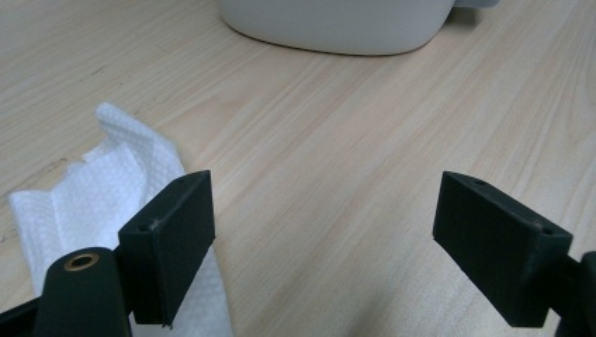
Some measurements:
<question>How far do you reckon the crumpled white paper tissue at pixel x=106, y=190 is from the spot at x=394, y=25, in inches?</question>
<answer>7.6 inches</answer>
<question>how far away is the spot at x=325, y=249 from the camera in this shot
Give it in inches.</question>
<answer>5.6 inches</answer>
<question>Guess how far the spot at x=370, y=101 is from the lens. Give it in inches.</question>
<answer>7.6 inches</answer>
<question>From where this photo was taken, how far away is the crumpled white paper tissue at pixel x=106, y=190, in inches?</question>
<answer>6.1 inches</answer>
